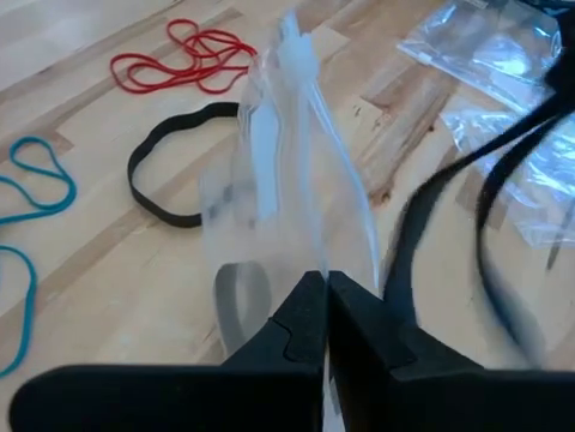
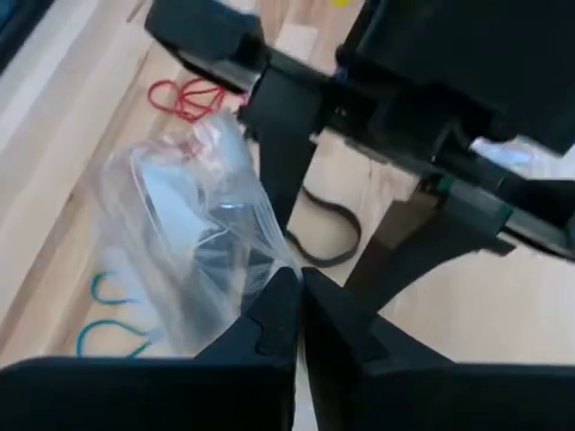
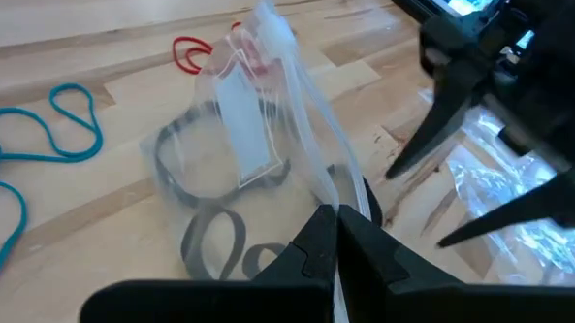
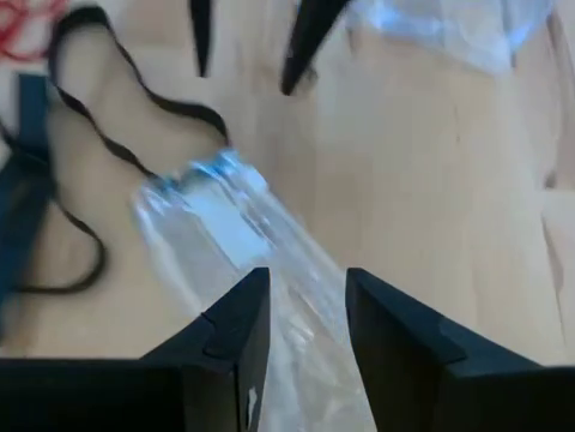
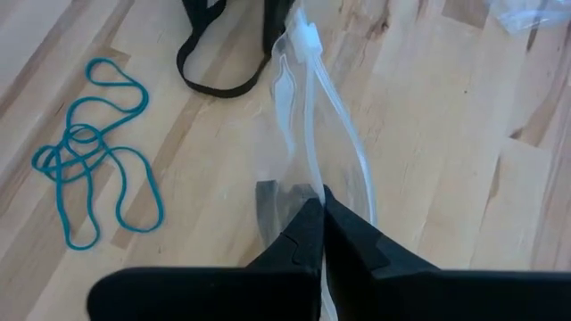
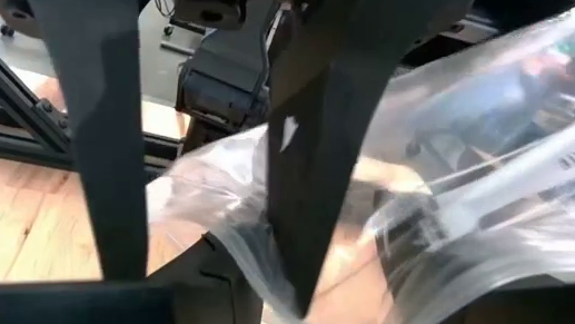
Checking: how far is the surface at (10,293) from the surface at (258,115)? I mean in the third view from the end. I'd say 165 mm.
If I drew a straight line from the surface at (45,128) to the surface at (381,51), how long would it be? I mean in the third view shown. Close to 405 mm.
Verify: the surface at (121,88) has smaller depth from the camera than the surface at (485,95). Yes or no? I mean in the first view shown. yes
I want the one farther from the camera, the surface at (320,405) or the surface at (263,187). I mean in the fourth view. I'd go with the surface at (263,187).
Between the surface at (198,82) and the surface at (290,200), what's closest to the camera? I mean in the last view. The surface at (290,200).
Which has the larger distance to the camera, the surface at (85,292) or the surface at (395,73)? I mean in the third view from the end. The surface at (395,73) is farther.
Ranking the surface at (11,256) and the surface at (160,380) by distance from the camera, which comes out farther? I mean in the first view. The surface at (11,256), I'd say.
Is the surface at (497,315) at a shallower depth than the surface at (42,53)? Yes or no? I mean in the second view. yes
